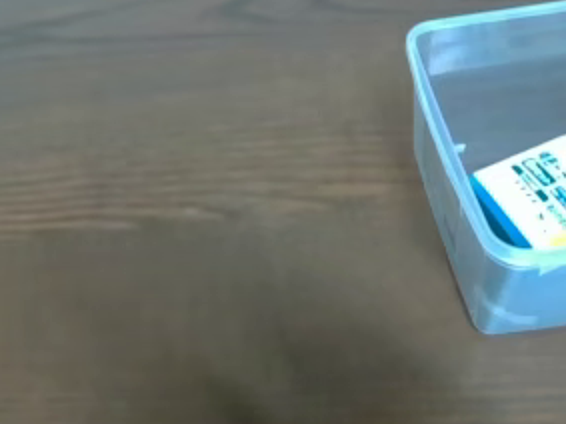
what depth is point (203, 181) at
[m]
0.479 m
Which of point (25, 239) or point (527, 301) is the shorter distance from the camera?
point (527, 301)
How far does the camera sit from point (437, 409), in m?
0.357 m
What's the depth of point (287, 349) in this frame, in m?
0.386 m
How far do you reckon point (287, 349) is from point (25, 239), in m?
0.209 m
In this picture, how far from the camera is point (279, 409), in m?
0.364 m
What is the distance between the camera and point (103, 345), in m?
0.398 m
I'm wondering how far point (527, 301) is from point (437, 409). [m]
0.076 m
